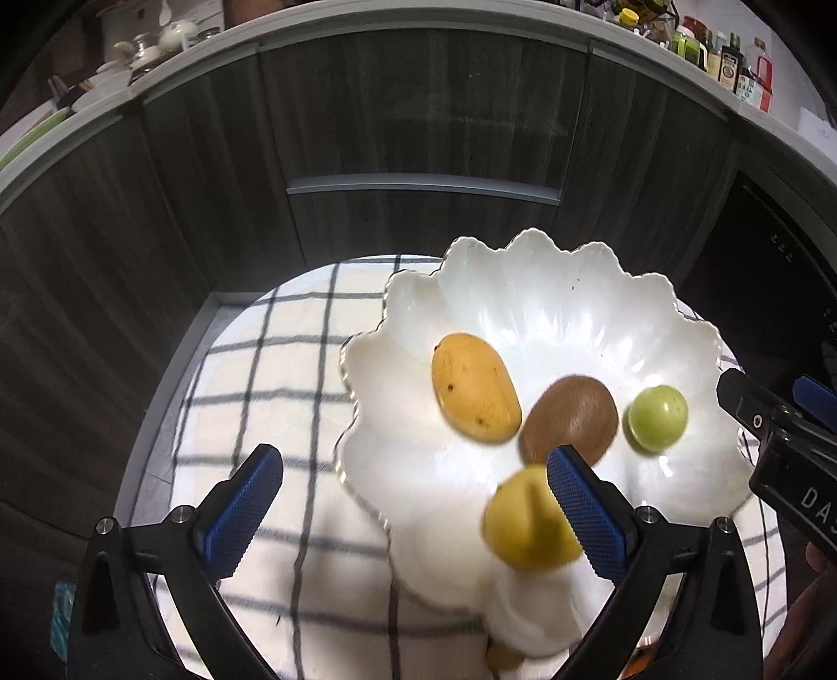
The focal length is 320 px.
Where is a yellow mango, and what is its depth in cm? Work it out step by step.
Pixel: (472, 383)
Endpoints: (451, 334), (495, 442)
Size in pixels = sqrt((495 - 451)^2 + (442 - 334)^2) = 117 px
Physical size: about 7.5 cm
Depth = focal length * physical size / size in pixels = 320 * 7.5 / 117 = 20.5 cm
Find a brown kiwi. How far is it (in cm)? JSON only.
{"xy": [576, 411], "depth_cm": 16.2}
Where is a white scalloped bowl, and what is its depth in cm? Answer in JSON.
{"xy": [556, 313], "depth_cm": 25.5}
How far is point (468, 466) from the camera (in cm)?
19.8
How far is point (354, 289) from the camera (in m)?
0.302
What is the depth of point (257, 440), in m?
0.210
